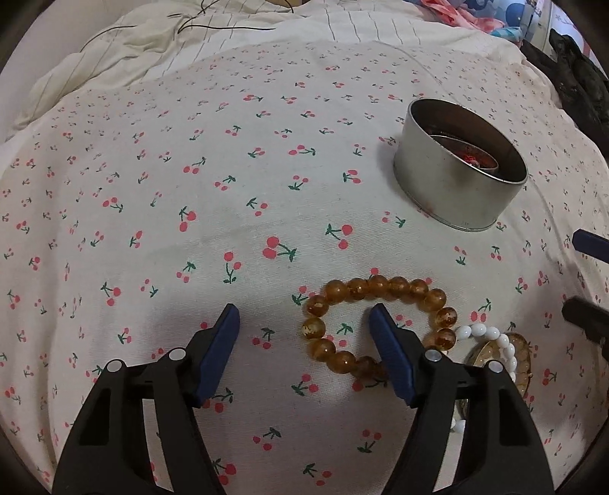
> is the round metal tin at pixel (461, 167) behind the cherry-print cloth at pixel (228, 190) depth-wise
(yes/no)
no
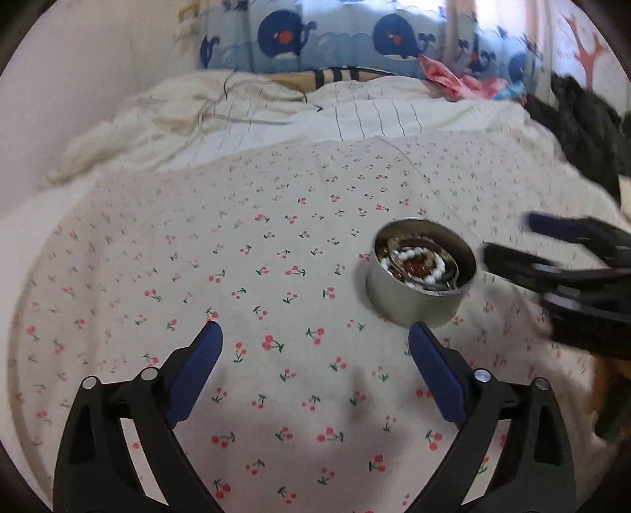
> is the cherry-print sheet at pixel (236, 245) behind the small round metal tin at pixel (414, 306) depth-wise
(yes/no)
yes
